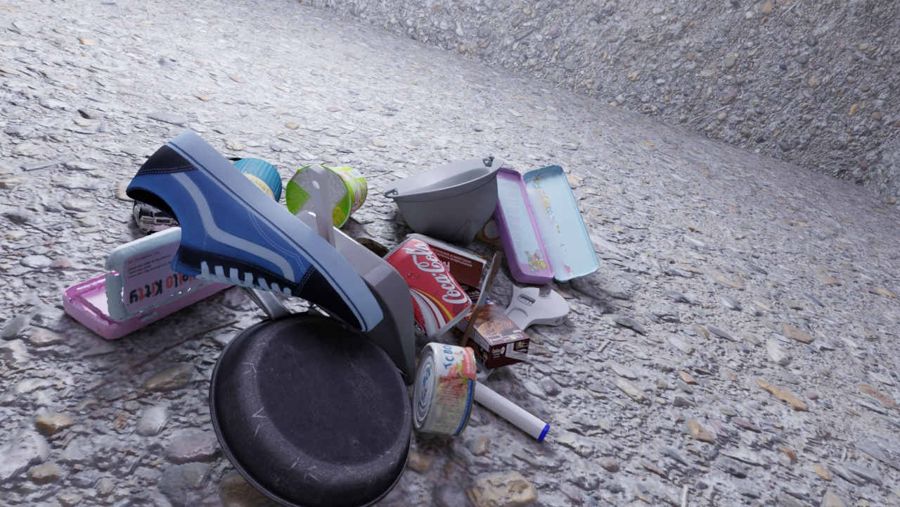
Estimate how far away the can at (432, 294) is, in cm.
71.7
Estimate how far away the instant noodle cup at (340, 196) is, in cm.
94.2
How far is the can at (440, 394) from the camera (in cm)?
62.2
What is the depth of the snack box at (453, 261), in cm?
85.7
